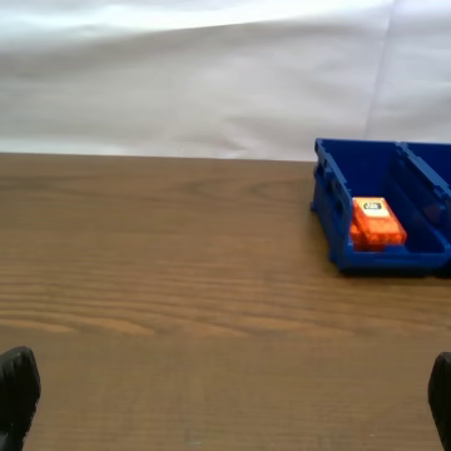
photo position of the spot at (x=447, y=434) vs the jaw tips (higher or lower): Lower.
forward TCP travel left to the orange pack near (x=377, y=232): 27.2cm.
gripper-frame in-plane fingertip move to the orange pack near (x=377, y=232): Right: 12.4cm and down: 9.9cm.
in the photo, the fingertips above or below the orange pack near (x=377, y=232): Below.
